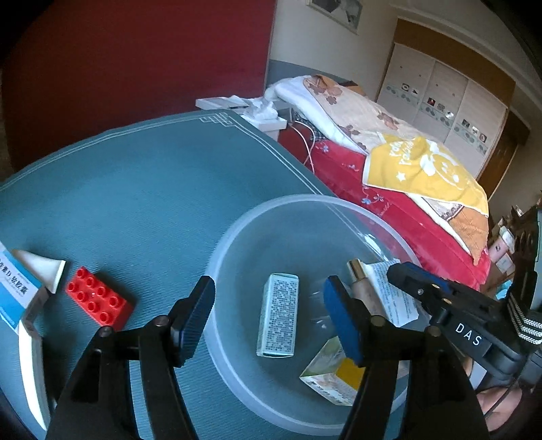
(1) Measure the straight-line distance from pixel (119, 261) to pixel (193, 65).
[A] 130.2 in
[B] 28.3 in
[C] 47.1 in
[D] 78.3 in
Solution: [C] 47.1 in
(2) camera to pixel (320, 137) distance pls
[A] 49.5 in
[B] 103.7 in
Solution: [A] 49.5 in
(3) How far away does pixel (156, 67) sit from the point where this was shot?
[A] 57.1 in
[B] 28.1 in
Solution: [B] 28.1 in
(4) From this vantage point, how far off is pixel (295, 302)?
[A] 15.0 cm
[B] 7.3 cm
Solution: [A] 15.0 cm
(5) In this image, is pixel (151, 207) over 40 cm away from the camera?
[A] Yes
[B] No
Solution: [B] No
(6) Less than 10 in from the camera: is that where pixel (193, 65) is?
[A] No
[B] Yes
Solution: [A] No
